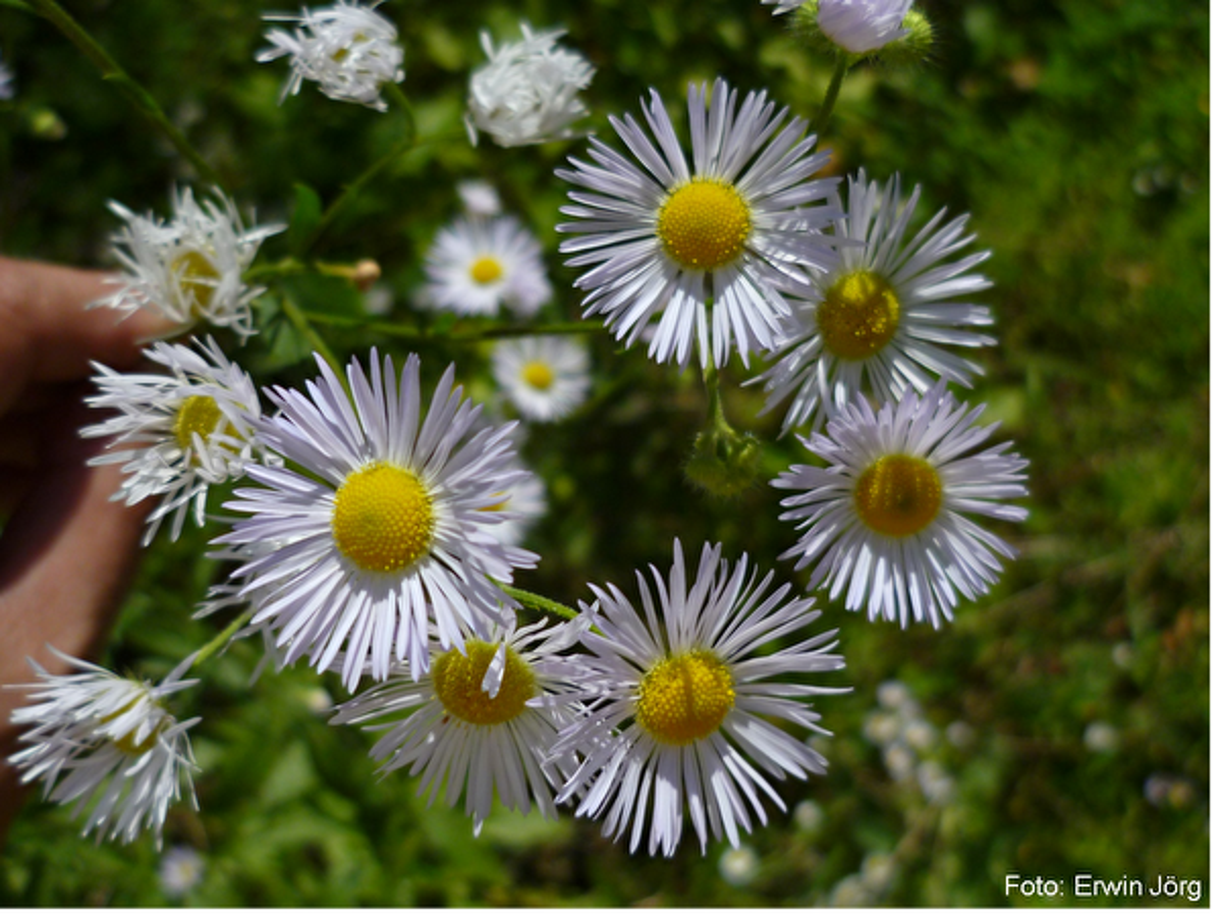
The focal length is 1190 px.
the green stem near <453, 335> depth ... 3.4 inches
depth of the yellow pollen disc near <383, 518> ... 2.9 inches
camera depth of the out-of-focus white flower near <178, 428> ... 3.2 inches
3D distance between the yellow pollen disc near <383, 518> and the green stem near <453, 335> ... 0.7 inches
